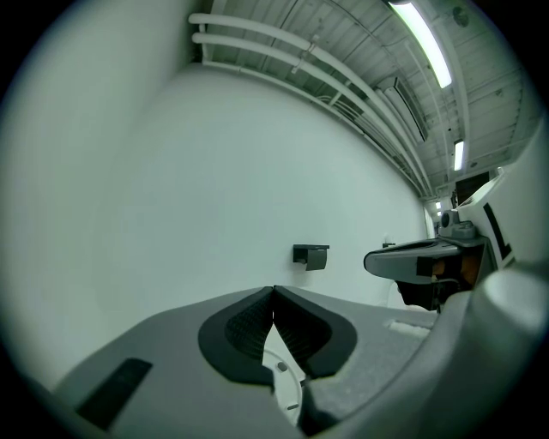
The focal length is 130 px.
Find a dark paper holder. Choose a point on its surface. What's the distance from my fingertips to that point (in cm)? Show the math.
Where the fingertips would meet: pixel (284, 278), depth ≈ 11.0 cm
Dark paper holder: pixel (311, 255), depth ≈ 65.2 cm
Forward = object depth - fingertip depth = 65.2 - 11.0 = 54.2 cm
Right of the fingertips ≈ 18.2 cm
Down from the fingertips ≈ 13.7 cm
Distance = √(forward² + right² + down²) = √(54.2² + 18.2² + 13.7²) = 58.8 cm
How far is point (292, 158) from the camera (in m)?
0.87
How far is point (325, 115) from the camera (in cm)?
123.9
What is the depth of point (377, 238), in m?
1.17
